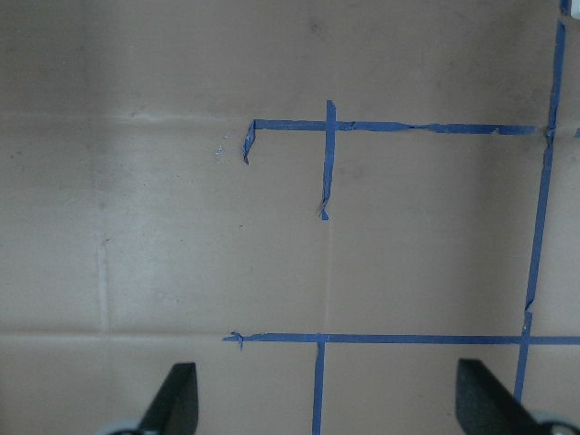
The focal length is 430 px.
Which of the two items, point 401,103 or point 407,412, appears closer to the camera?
point 401,103

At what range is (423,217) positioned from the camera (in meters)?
0.47

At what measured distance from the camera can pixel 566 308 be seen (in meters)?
0.50

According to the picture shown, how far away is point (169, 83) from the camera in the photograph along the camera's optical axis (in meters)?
0.44

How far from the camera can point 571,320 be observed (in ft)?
1.64

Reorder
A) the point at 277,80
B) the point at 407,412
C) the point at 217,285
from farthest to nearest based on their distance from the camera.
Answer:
the point at 407,412 → the point at 217,285 → the point at 277,80

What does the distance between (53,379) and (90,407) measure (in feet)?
0.18

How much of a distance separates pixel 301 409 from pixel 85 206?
1.121ft

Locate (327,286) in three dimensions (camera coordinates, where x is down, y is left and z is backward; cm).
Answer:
(7.9, -4.2, -48.6)

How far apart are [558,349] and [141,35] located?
1.925 ft

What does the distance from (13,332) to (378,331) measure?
1.381ft

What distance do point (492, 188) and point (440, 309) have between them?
14.9cm

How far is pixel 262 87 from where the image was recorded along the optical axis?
446 mm

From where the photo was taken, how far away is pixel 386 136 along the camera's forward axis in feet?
1.50

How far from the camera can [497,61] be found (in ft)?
1.46

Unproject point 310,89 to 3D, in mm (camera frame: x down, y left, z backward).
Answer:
(-134, -22, -447)

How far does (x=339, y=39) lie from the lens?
0.44 m

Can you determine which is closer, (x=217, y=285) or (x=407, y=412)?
(x=217, y=285)

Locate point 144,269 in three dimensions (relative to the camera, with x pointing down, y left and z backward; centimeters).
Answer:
(5.8, 16.3, -47.9)

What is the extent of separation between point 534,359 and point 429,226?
0.21 m

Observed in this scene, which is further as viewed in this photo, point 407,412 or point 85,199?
point 407,412

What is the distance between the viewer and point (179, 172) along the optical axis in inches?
18.12

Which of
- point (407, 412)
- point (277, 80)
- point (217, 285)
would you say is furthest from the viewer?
point (407, 412)
